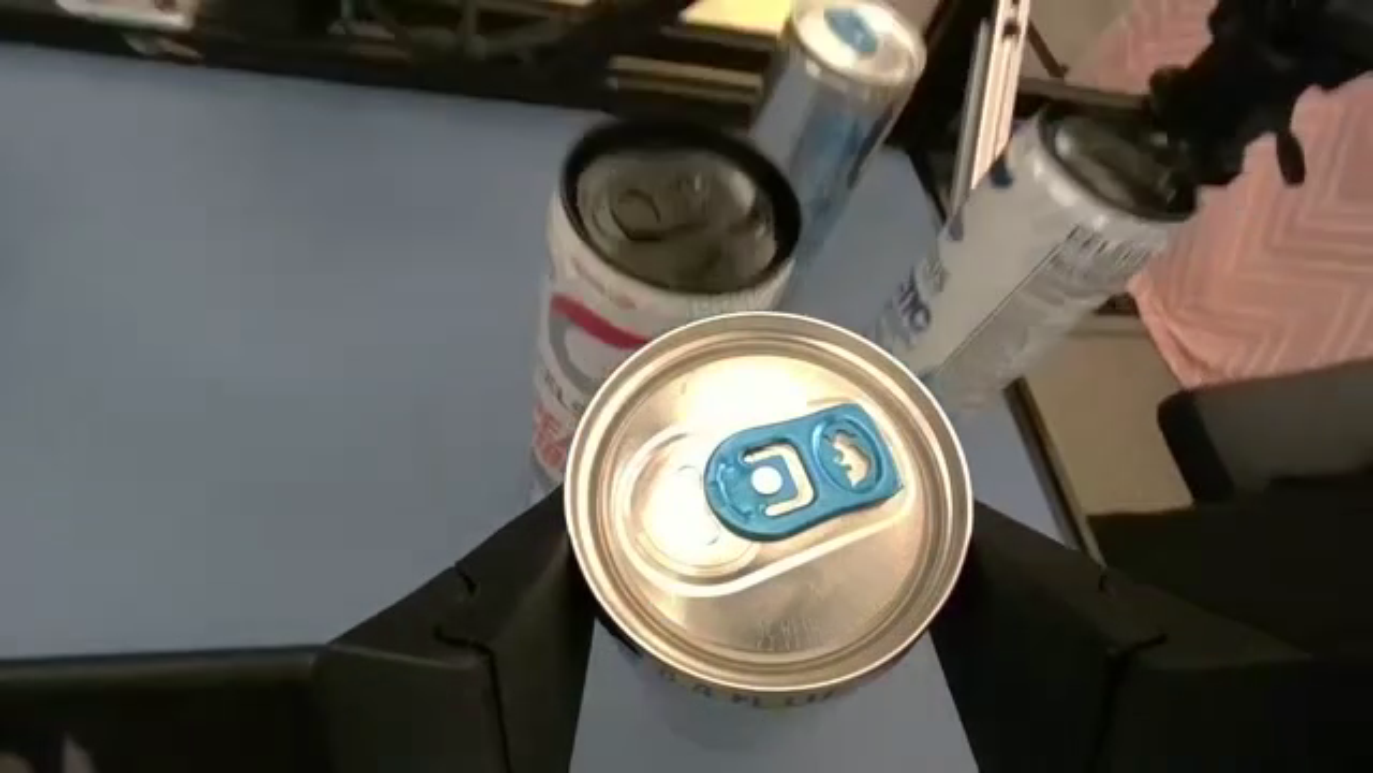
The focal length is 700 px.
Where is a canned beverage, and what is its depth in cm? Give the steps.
Location: (769, 494)
Endpoints: (682, 329), (858, 682)
Apparent size = √((858 - 682)² + (682 - 329)²) = 394 px
Physical size ≈ 4.9 cm
Distance = focal length × physical size / apparent size = 700 × 4.9 / 394 = 8.7 cm
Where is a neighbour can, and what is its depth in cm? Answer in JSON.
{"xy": [850, 54], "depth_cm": 24.0}
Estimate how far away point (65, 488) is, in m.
0.233
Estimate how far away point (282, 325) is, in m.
0.287
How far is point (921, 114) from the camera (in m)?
0.416
